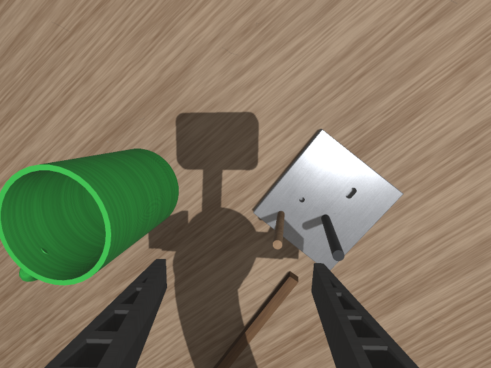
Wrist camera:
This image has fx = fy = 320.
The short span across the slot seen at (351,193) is 5mm.
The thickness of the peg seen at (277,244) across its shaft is 5mm.
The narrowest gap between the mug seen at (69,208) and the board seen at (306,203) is 64mm.
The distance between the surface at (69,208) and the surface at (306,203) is 170mm.
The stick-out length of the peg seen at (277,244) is 62mm.
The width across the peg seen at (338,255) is 6mm.
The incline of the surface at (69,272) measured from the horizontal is 90°.
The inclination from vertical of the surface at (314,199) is 90°.
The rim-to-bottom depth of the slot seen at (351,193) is 9mm.
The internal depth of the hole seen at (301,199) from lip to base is 7mm.
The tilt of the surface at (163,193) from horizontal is 90°.
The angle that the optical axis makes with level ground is 76°.
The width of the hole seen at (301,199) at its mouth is 4mm.
